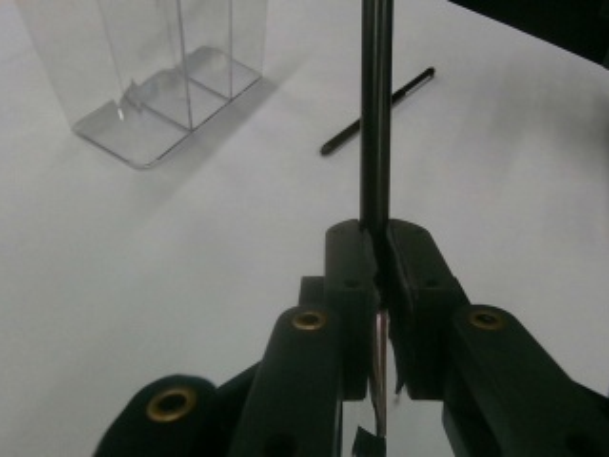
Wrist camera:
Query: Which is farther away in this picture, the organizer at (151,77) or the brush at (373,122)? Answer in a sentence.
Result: Between the organizer at (151,77) and the brush at (373,122), the greater distance from the camera belongs to the organizer.
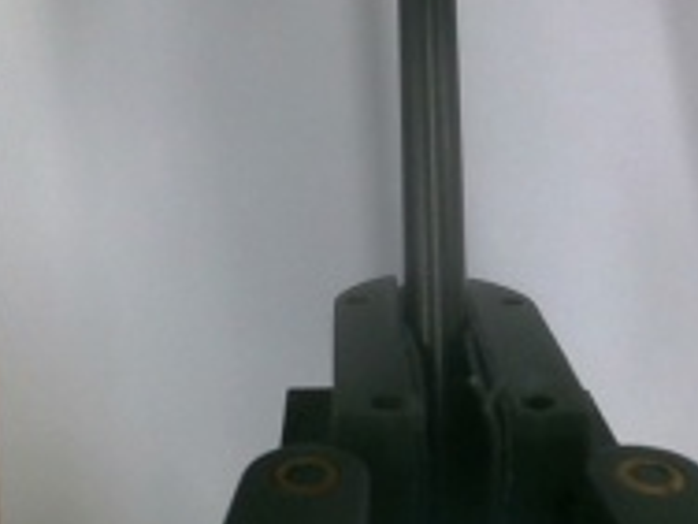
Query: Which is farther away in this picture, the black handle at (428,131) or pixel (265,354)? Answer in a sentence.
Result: Between the black handle at (428,131) and pixel (265,354), the greater distance from the camera belongs to pixel (265,354).
